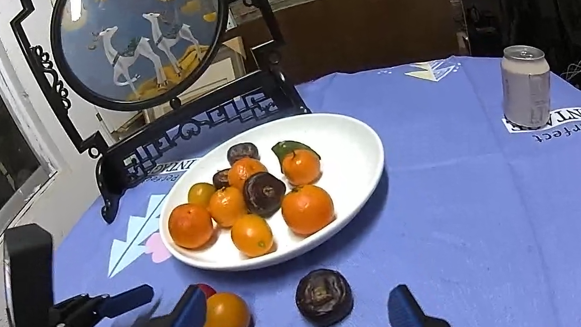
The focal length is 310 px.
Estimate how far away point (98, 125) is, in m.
1.241
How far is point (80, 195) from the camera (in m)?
1.179
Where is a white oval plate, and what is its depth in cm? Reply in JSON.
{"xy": [350, 148], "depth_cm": 34.2}
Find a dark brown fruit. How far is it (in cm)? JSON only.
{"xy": [325, 299], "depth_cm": 20.2}
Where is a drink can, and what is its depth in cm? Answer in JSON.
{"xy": [524, 65], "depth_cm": 23.9}
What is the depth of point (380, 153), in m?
0.281
